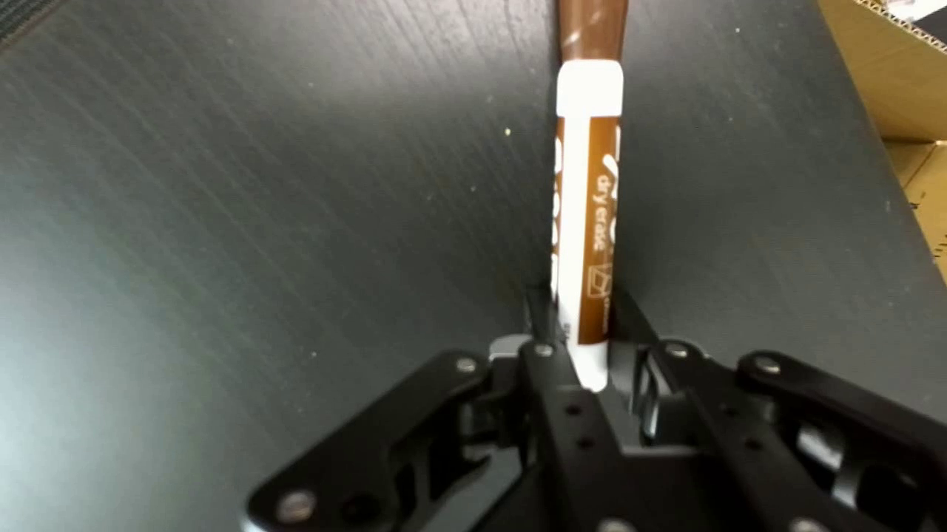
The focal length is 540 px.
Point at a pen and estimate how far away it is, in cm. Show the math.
Pixel: (590, 80)
Endpoints: (554, 192), (616, 196)
Size in pixels = √((616 - 554)² + (196 - 192)²) = 62 px
True size ≈ 1.7 cm
Distance = focal length · true size / size in pixels = 540 · 1.7 / 62 = 14.8 cm
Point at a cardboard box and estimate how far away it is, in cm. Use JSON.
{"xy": [896, 56], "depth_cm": 40.4}
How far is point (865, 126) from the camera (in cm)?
15.7
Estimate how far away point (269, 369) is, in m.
0.176
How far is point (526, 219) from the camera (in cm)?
16.3
